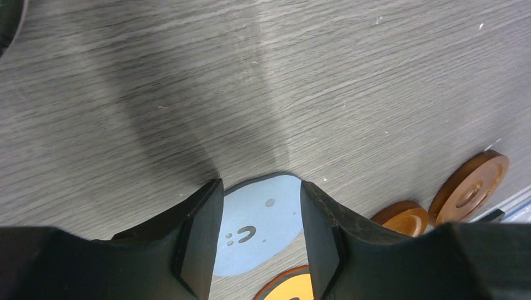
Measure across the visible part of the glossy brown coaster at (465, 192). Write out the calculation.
Real size: about 10.2 cm
Opposite edges: (432, 224), (502, 155)
Apparent size = sqrt((502 - 432)^2 + (224 - 155)^2) = 98 px
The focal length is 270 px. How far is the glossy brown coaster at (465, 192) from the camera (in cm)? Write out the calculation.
Depth = focal length * real size / apparent size = 270 * 10.2 / 98 = 28.1 cm
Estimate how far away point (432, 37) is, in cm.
16.4
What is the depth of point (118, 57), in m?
0.099
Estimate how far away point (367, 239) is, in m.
0.065
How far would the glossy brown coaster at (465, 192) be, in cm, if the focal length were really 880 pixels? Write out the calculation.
Depth = focal length * real size / apparent size = 880 * 10.2 / 98 = 91.6 cm
